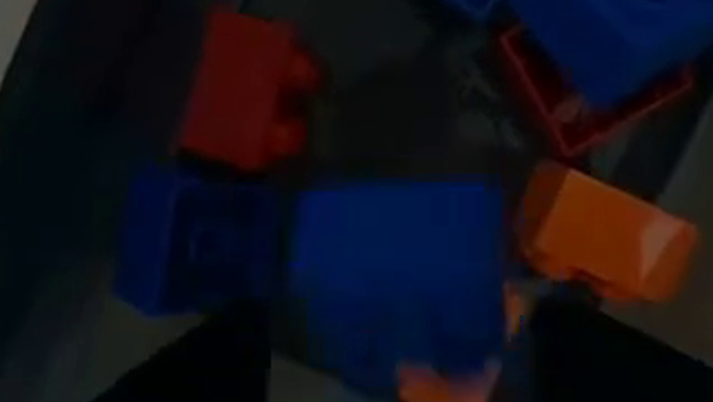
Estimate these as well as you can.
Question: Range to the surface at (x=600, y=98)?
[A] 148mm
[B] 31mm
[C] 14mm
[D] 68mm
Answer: [A] 148mm

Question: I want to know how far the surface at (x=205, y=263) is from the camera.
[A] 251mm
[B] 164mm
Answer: [B] 164mm

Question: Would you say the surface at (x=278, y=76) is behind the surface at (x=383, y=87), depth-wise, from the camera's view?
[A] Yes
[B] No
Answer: [B] No

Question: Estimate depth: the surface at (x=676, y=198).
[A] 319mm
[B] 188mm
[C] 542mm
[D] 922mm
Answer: [B] 188mm

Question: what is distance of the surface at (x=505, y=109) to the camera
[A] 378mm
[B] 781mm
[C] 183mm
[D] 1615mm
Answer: [C] 183mm

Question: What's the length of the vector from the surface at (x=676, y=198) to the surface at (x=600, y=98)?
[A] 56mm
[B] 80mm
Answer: [A] 56mm

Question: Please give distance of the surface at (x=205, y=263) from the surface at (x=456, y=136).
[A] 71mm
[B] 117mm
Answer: [A] 71mm

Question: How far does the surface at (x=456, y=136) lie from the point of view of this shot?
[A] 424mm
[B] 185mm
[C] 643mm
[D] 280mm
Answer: [B] 185mm

